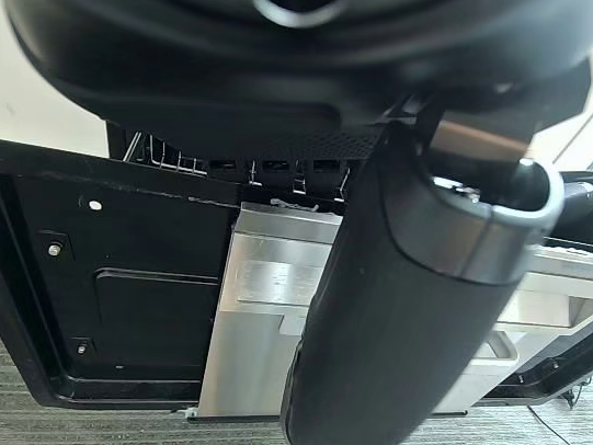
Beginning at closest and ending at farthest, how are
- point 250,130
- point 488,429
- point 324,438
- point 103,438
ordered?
1. point 250,130
2. point 324,438
3. point 103,438
4. point 488,429

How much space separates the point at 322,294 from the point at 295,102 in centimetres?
4.2

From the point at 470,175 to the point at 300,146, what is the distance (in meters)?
0.03

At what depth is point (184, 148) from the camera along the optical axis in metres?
0.07

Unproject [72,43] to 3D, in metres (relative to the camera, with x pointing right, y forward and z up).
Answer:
(-0.029, 0.044, 0.023)

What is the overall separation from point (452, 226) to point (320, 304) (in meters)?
0.04

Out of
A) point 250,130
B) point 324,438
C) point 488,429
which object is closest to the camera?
point 250,130

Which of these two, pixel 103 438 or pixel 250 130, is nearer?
pixel 250 130

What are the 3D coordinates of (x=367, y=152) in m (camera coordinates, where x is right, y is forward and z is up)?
(0.015, 0.072, 0.015)

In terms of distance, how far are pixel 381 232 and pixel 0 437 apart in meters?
0.78

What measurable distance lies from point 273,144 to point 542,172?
0.05 m

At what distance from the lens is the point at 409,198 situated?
0.06 meters

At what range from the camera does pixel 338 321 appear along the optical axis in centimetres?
7.3

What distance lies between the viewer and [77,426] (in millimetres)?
574

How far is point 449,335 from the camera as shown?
2.56 inches

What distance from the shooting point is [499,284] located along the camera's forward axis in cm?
5.9

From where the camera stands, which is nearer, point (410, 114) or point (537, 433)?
point (410, 114)

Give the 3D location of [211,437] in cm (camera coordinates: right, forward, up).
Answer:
(-15.8, 61.0, -39.7)

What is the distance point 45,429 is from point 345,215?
744mm

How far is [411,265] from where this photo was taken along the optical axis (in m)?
0.06

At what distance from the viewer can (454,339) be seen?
66 mm

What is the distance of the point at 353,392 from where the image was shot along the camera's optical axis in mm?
77

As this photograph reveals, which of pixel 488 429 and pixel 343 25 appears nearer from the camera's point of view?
pixel 343 25
